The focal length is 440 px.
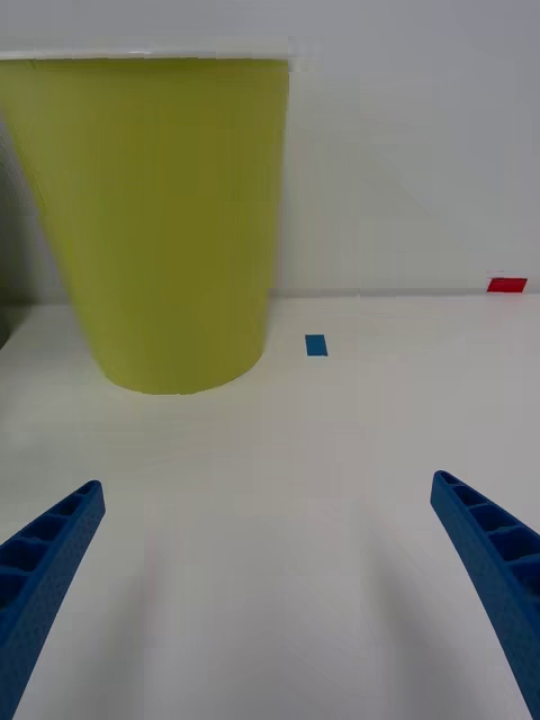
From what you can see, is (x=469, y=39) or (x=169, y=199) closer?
(x=169, y=199)

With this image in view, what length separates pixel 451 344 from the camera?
42.7cm

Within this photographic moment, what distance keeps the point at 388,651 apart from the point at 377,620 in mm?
14

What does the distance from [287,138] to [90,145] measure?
0.22m

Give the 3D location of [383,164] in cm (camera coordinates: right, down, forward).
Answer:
(11.3, -19.4, 43.4)

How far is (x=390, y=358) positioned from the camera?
1.335ft

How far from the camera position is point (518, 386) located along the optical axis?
37.2 cm

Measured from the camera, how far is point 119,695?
0.19m

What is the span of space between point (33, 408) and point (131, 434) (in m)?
0.09

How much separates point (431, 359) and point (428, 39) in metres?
0.28

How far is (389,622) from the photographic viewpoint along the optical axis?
212 millimetres

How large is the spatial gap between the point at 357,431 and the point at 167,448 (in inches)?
5.41

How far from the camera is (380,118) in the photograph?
1.344ft

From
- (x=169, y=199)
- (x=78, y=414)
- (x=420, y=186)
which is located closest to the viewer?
(x=169, y=199)

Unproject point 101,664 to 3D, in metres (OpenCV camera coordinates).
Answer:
(-0.075, 0.137, 0.197)

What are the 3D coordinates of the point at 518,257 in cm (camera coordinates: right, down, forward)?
(28.7, -12.0, 50.4)

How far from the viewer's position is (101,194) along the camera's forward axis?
265mm

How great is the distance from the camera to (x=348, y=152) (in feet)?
1.39

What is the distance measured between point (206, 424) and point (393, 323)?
0.773ft

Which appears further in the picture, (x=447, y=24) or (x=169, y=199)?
(x=447, y=24)

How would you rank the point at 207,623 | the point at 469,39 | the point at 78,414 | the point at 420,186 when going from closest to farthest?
1. the point at 207,623
2. the point at 78,414
3. the point at 469,39
4. the point at 420,186

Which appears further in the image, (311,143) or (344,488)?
(311,143)

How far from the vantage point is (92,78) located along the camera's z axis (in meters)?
0.22
